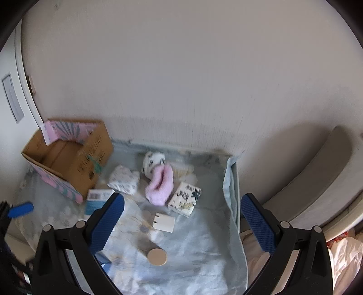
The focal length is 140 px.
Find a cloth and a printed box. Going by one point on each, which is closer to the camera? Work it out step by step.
Cloth: at (193, 261), depth ≈ 19.5 cm
Printed box: at (185, 200), depth ≈ 25.8 cm
Compare the depths: 19.5 < 25.8
Closer to the camera: cloth
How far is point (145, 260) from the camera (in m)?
0.191
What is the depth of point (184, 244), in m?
0.218
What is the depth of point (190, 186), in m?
0.278
